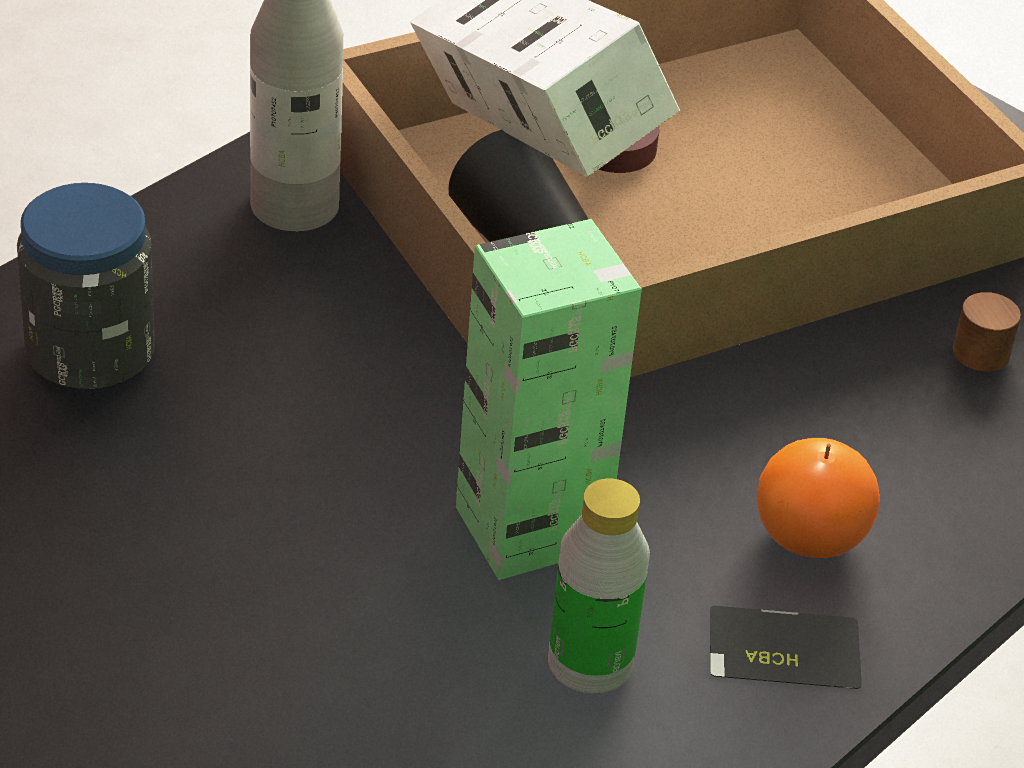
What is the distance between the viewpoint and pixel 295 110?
165.4 centimetres

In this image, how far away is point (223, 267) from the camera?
1.688 meters

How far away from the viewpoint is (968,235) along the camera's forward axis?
1.708 meters

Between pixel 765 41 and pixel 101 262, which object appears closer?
pixel 101 262

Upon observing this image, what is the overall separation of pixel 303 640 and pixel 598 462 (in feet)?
0.640

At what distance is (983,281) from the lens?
1.730m

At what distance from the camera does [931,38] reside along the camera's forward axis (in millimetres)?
3117

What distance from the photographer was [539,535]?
148.4 centimetres

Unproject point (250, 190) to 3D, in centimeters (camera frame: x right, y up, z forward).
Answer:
(-17.6, 13.0, 173.1)

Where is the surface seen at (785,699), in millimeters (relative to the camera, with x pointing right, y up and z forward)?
(154, -177, 1443)

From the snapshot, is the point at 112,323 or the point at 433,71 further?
the point at 433,71

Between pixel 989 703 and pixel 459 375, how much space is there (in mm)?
895

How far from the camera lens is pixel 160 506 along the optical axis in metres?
1.523

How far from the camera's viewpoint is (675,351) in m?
1.640

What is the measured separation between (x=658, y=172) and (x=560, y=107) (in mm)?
232

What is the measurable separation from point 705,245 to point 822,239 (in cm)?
11.7
